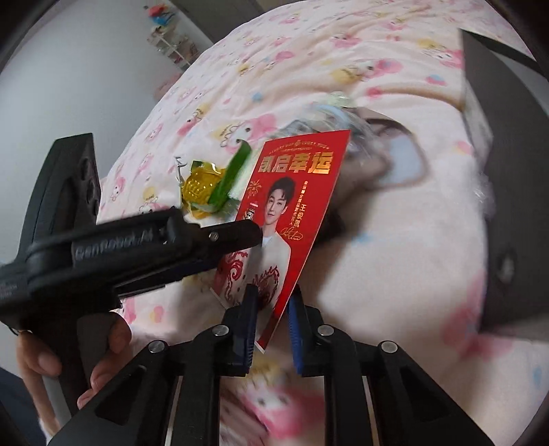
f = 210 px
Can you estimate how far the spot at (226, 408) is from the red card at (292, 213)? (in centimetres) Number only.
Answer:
15.7
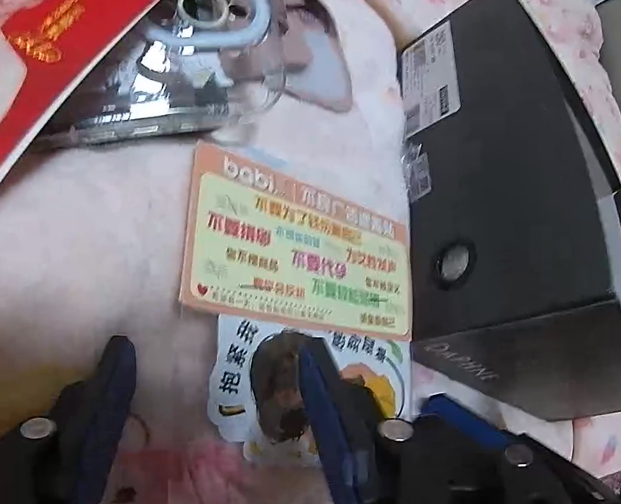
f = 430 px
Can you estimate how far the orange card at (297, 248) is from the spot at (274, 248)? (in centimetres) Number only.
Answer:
1.1
